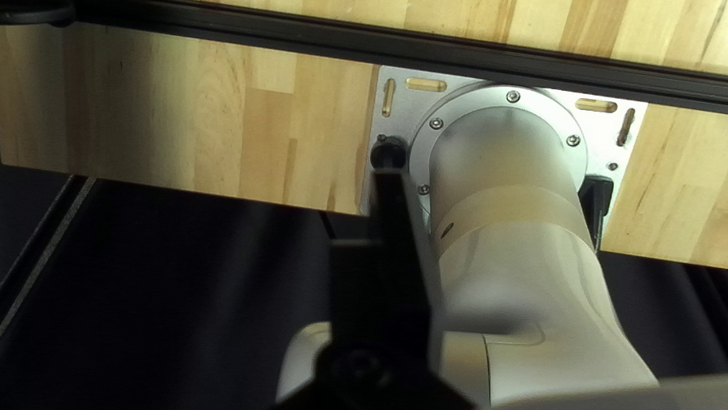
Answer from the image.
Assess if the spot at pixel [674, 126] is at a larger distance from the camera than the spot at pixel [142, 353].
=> no
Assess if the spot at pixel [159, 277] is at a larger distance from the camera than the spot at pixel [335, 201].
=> yes
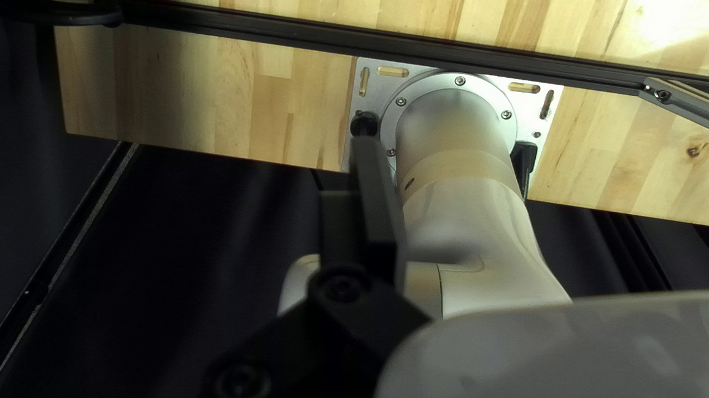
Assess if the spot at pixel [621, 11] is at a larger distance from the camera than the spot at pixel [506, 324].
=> yes
